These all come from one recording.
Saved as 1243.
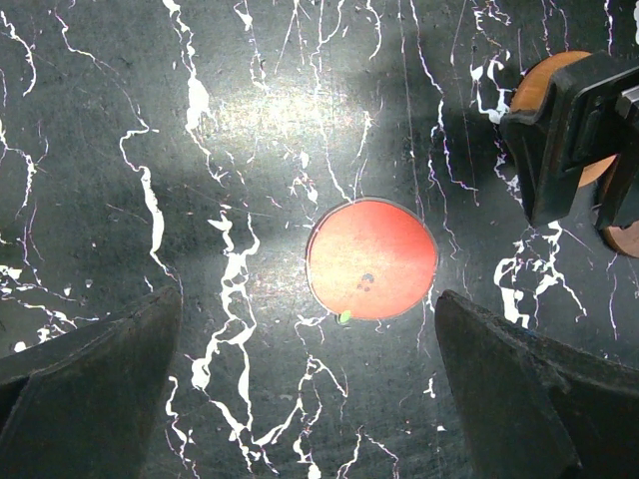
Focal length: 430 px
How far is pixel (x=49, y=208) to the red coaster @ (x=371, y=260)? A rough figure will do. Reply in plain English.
Approximately 7 inches.
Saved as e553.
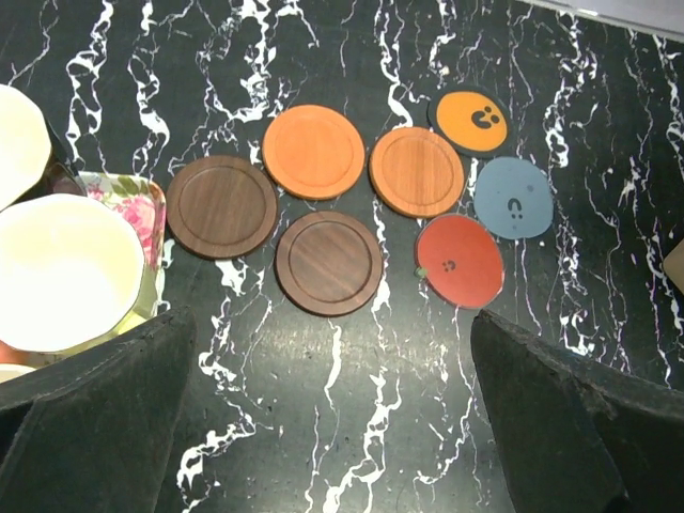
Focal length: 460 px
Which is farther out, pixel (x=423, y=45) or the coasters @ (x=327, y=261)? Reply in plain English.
I'd go with pixel (x=423, y=45).
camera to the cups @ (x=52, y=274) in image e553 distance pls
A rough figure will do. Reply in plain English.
The cups @ (x=52, y=274) in image e553 sits about 9 inches away.
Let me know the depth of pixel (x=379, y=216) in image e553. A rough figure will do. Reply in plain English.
Roughly 16 inches from the viewpoint.
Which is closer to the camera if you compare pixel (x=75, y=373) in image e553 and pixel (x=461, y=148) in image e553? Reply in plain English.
Pixel (x=75, y=373) in image e553 is closest.
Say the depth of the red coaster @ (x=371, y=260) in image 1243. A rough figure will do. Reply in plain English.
Roughly 11 inches from the viewpoint.
